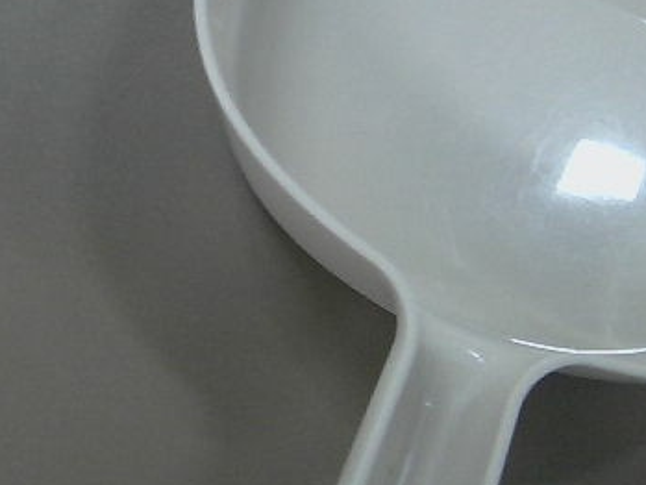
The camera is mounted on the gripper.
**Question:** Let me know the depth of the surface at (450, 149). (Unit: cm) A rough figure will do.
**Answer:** 28 cm

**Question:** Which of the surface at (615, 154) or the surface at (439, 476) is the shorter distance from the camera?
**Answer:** The surface at (439, 476)

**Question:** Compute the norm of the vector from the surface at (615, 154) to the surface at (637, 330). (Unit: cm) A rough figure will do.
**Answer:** 6 cm

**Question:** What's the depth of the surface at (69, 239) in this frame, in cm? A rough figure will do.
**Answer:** 26 cm

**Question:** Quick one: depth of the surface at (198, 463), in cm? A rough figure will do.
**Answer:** 25 cm

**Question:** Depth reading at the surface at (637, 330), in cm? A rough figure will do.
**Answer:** 27 cm

